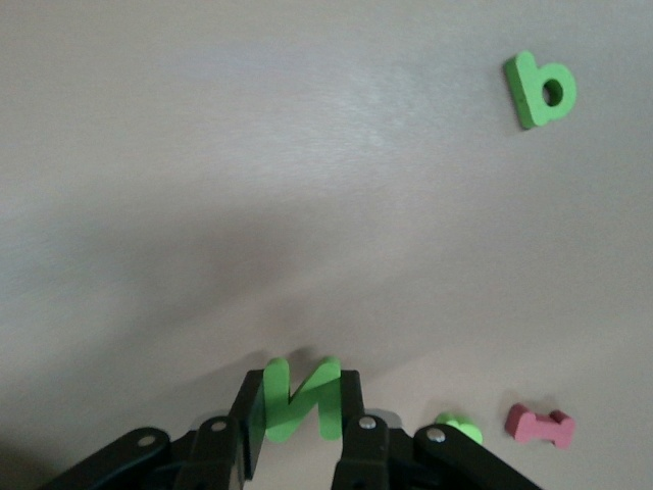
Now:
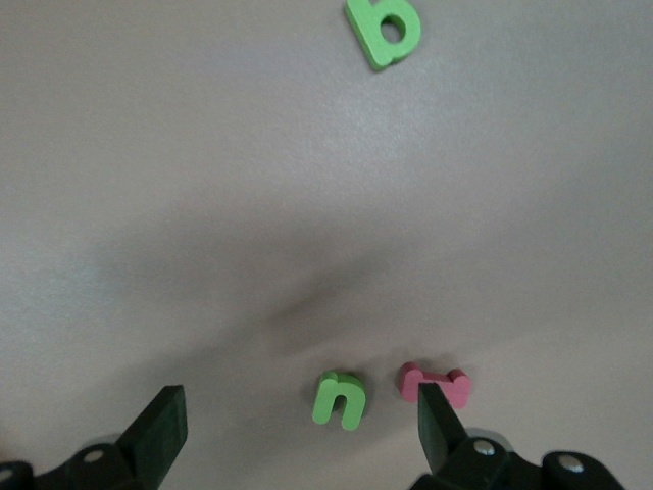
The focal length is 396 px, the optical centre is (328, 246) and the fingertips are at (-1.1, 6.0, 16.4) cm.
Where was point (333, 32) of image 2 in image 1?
[490, 85]
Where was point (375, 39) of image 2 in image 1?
[536, 100]
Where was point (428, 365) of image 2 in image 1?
[534, 406]
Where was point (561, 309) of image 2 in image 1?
out of view
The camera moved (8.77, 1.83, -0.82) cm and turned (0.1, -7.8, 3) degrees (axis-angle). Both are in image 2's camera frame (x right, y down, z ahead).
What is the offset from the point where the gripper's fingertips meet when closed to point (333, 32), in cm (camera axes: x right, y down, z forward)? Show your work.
Same point in image 1: (490, 85)
Lens distortion: small
With the camera's turn undone = (490, 85) rotated by (-0.1, 7.8, -3) degrees = (547, 65)
Shift in x = 547 − 333 = 214 px
Pixels from centre = 547 − 328 = 219 px
Depth = (focal length × move right − pixels from centre × move ahead) ÷ shift = (396 × 8.77 − 219 × (-0.82)) ÷ 214 = (3472.92 − (-179.58)) ÷ 214 = 3652.5 ÷ 214 = 17.1 cm
Right of the camera = (x − centre x) × depth ÷ focal length = (333 − 328) × 17.1 ÷ 396 = 0.2 cm
Down from the camera = (y − centre y) × depth ÷ focal length = (32 − 246) × 17.1 ÷ 396 = -9.2 cm
From the fingertips = (right, down, depth) − fingertips = (0.2, -9.2, 17.1) − (-1.1, 6.0, 16.4) = (1.3, -15.2, 0.7) cm
Between the fingers? no
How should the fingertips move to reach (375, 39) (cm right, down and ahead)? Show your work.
Same point in image 1: (536, 100)
Lens distortion: small
With the camera's turn undone = (536, 100) rotated by (-0.1, 7.8, -3) degrees = (601, 75)
Shift in x = 601 − 375 = 226 px
Pixels from centre = 601 − 328 = 273 px
Depth = (focal length × move right − pixels from centre × move ahead) ÷ shift = (396 × 8.77 − 273 × (-0.82)) ÷ 226 = (3472.92 − (-223.86)) ÷ 226 = 3696.78 ÷ 226 = 16.4 cm
Right of the camera = (x − centre x) × depth ÷ focal length = (375 − 328) × 16.4 ÷ 396 = 1.9 cm
Down from the camera = (y − centre y) × depth ÷ focal length = (39 − 246) × 16.4 ÷ 396 = -8.6 cm
From the fingertips = (right, down, depth) − fingertips = (1.9, -8.6, 16.4) − (-1.1, 6.0, 16.4) = (3.0, -14.6, 0.0) cm
Between the fingers? no
